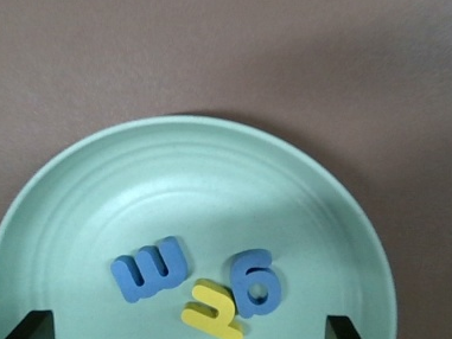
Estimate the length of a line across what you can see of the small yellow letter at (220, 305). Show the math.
True size ~ 2.5 cm
Edges: (208, 333), (228, 290)
Size in the image = sqrt((228 - 208)**2 + (333 - 290)**2) = 47 px
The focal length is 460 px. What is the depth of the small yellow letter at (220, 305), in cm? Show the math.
Depth = focal length * true size / size in the image = 460 * 2.5 / 47 = 24.5 cm
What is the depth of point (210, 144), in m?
0.218
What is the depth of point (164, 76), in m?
0.231
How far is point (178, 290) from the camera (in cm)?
24.1
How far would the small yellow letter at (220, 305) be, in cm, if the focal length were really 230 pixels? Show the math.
Depth = focal length * true size / size in the image = 230 * 2.5 / 47 = 12.2 cm
